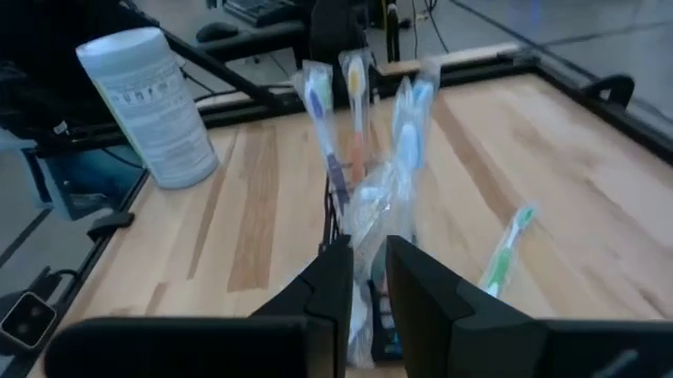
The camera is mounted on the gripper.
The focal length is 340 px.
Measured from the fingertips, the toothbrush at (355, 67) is 20.4 cm away.
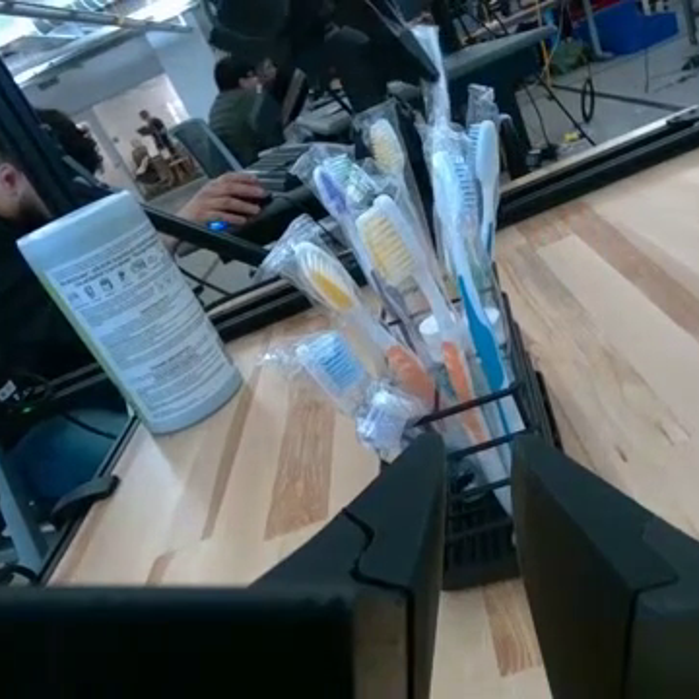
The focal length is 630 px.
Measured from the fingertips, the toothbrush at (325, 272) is 13.5 cm away.
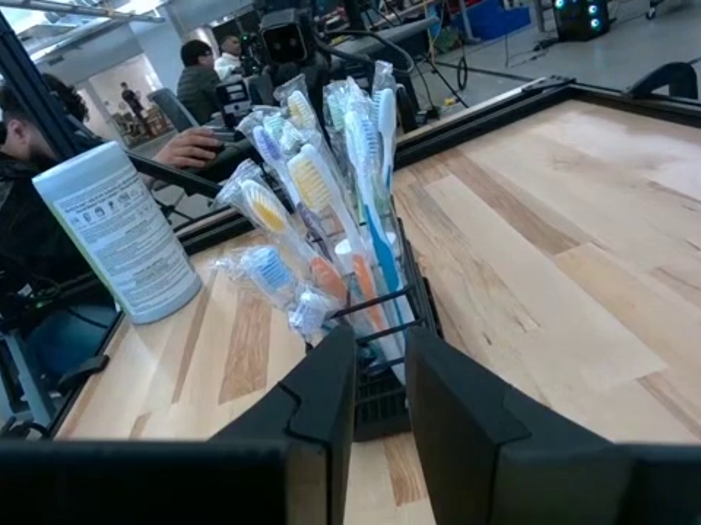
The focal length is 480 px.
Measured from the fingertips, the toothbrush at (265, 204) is 13.9 cm away.
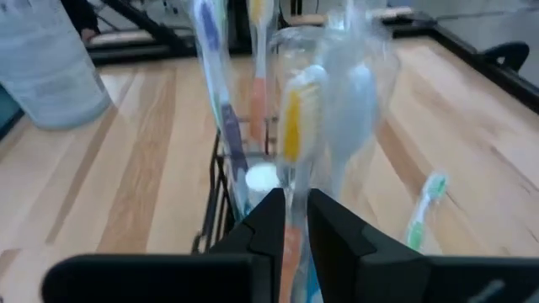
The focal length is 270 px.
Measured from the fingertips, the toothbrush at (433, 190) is 22.5 cm away.
